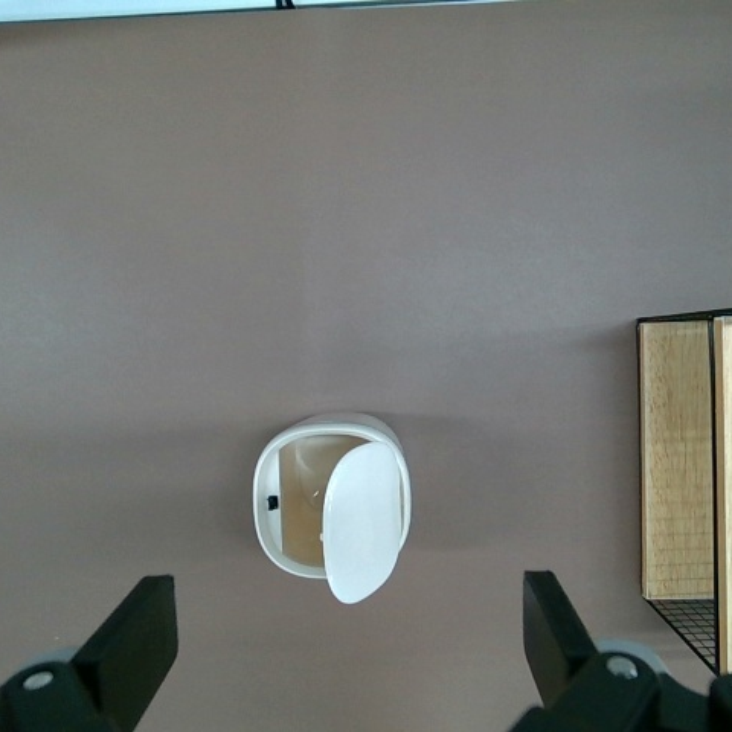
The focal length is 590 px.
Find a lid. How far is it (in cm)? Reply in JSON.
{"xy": [360, 517], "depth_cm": 49.1}
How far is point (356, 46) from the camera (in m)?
0.616
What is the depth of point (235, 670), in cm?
63.8
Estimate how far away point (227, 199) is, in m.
0.623
